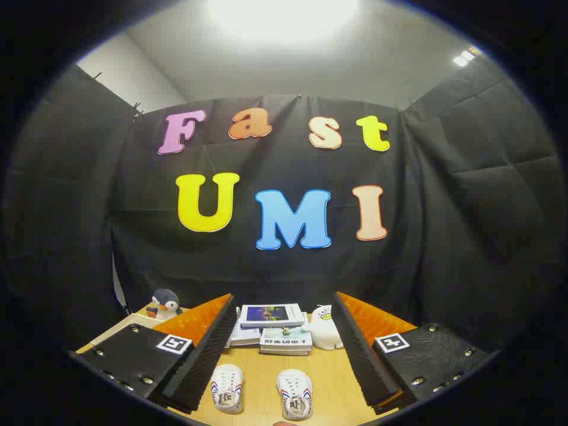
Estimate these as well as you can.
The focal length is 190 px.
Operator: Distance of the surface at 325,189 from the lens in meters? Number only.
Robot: 0.871
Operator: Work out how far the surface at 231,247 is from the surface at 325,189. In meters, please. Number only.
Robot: 0.525
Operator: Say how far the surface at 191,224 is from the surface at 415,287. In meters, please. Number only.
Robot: 1.200
